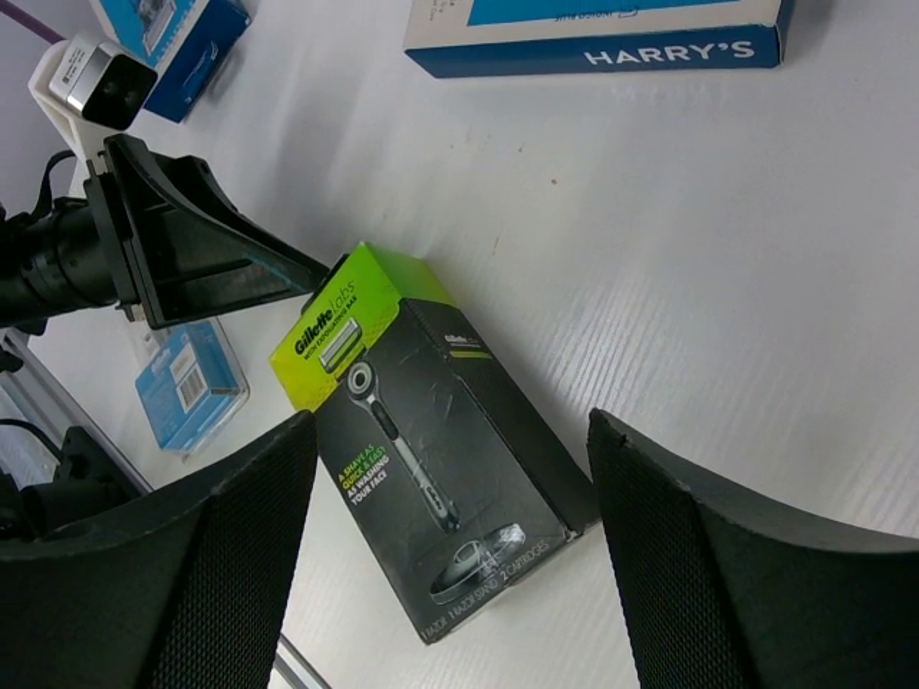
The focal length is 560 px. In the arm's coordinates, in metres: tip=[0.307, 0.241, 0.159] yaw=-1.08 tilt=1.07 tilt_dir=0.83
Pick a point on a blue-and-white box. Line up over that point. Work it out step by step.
Blue-and-white box: at (193, 386)
Spot straight below the gripper: (612, 415)
Offset right in the image ≈ -0.312 m
Offset up in the image ≈ 0.023 m
Image right, in the arm's axes = (cos(yaw), sin(yaw)) = (cos(-1.08), sin(-1.08)) = (0.471, -0.882)
Image up, in the arm's axes = (-sin(yaw), cos(yaw)) = (0.882, 0.471)
Move = offset right * image right + offset up * image up = -0.312 * (0.471, -0.882) + 0.023 * (0.882, 0.471) = (-0.127, 0.286) m
Target = tip + move = (0.307, 0.241) + (-0.127, 0.286) = (0.180, 0.527) m
Distance to move = sqrt((-0.127)^2 + 0.286^2) = 0.313 m
Lined up before the move (within 0.02 m)? 0.313 >= 0.02, so no
